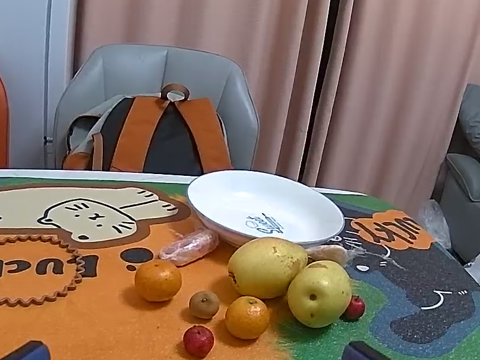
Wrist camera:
Is the yellow fruit at 247,316 too wide to fit in a gripper that opens to 0.051 m?
A) Yes
B) No
B
Suppose the small red fruit at 197,340 doesn't move. Would the white plate at 243,206 have to travel farther from the camera or closer to the camera to reach it?
A) closer
B) farther
A
Relative to the small red fruit at 197,340, where is the yellow fruit at 247,316 along the camera's left/right, up/down and forward/back axes?
A) 0.04 m to the left, then 0.02 m up, then 0.02 m forward
B) 0.04 m to the right, then 0.02 m up, then 0.02 m forward
B
